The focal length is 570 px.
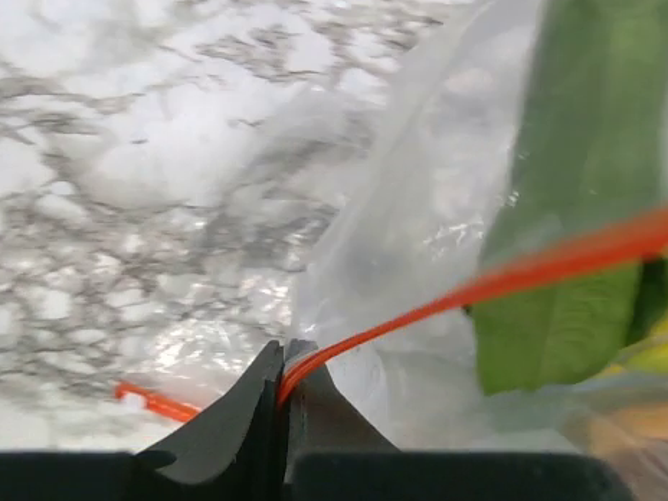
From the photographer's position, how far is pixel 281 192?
417 millimetres

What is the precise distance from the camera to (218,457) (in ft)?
0.238

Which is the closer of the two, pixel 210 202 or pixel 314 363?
pixel 314 363

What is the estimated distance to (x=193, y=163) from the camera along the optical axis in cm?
40.6

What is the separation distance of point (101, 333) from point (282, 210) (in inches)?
6.14

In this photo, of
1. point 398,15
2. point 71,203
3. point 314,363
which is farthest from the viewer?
point 398,15

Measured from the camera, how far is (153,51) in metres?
0.404

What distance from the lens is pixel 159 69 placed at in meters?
0.404

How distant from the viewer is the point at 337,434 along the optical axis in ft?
0.274

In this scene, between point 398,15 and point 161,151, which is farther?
point 398,15

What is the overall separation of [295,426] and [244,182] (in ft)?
1.111

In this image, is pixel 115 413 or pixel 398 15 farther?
pixel 398 15

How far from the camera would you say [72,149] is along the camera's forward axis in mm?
392

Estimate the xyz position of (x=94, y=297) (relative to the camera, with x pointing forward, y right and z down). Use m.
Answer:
(0.391, -0.169, 0.033)

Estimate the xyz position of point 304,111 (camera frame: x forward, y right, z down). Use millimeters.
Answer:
(422, -22, -102)

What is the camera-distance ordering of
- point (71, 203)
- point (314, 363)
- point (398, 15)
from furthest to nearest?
point (398, 15)
point (71, 203)
point (314, 363)

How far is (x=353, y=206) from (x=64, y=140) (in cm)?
21.0

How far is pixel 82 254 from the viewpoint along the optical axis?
0.390m

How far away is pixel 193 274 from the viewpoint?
1.324 ft

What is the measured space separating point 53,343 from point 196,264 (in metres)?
0.113

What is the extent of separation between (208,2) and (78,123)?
5.00 inches

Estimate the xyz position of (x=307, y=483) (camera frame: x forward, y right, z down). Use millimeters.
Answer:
(32, -2, 13)

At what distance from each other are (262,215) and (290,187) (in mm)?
29
